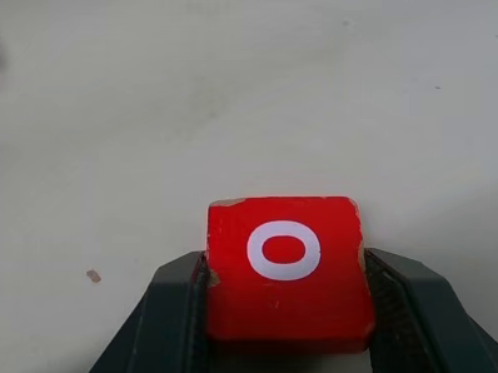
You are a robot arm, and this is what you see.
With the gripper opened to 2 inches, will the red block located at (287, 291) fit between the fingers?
Yep
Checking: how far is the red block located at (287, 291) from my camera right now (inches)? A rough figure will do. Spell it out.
Three inches
